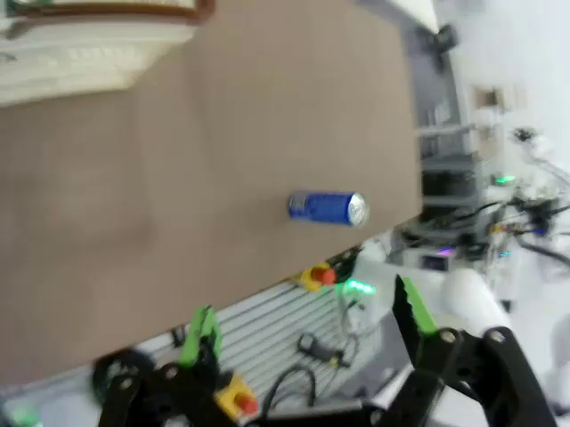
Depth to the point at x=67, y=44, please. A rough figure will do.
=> 173 millimetres.
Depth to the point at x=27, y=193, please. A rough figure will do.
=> 275 millimetres.
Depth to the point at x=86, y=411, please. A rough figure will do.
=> 405 millimetres.
